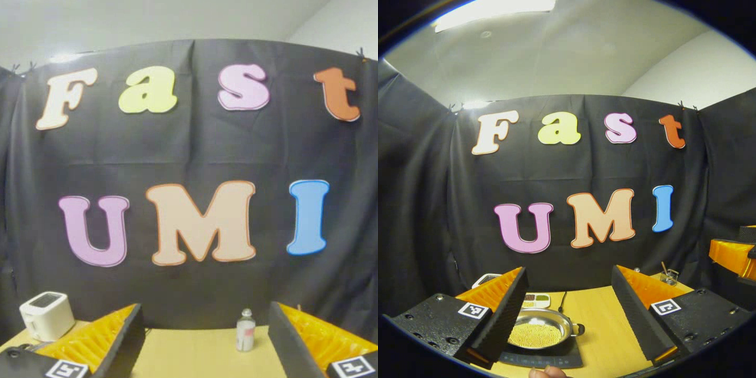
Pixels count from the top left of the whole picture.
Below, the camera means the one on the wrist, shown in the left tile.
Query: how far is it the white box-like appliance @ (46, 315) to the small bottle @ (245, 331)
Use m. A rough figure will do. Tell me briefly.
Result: From the white box-like appliance @ (46, 315) to the small bottle @ (245, 331) it is 0.66m.
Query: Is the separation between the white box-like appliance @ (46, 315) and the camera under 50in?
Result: yes
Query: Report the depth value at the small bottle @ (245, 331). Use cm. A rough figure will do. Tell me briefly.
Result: The small bottle @ (245, 331) appears at a camera distance of 64cm.
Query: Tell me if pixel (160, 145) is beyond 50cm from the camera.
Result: yes
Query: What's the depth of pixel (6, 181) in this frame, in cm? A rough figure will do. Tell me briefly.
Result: The estimated depth of pixel (6, 181) from the camera is 86cm.
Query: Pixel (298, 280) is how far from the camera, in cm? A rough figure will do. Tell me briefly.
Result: In this image, the depth of pixel (298, 280) is roughly 81cm.
